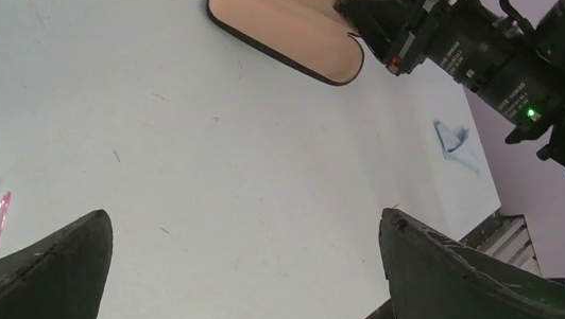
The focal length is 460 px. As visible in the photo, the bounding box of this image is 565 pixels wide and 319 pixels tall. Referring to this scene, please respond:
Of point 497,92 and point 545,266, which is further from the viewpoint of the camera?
point 545,266

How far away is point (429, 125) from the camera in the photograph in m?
0.68

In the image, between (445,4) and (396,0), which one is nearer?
(445,4)

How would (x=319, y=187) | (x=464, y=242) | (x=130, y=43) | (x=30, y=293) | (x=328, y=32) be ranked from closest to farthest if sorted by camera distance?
(x=30, y=293), (x=130, y=43), (x=328, y=32), (x=319, y=187), (x=464, y=242)

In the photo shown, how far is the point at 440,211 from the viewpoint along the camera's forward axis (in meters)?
0.65

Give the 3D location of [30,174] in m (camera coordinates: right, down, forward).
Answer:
(-0.173, 0.010, 0.300)

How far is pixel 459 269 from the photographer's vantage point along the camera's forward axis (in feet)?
0.31

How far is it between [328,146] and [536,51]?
23.1 cm

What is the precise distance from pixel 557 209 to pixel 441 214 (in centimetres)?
27.9

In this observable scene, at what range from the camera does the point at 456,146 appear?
0.73m

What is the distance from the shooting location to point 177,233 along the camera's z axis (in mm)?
368

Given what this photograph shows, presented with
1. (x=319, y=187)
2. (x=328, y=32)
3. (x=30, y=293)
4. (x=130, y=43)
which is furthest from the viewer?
(x=319, y=187)

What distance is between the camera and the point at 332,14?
442mm

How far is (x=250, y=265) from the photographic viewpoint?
16.20 inches

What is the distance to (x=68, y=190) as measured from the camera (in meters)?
0.32

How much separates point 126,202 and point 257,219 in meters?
0.13

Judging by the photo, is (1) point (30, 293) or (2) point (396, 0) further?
(2) point (396, 0)

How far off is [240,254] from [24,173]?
0.627ft

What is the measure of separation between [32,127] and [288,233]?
25.0 cm

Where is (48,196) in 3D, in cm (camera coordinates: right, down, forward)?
(-16.3, 2.6, 30.5)

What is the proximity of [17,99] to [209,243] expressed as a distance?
18.6 cm

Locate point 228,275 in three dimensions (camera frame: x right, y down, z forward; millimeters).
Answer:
(-47, 101, 394)

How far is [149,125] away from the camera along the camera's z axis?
371mm
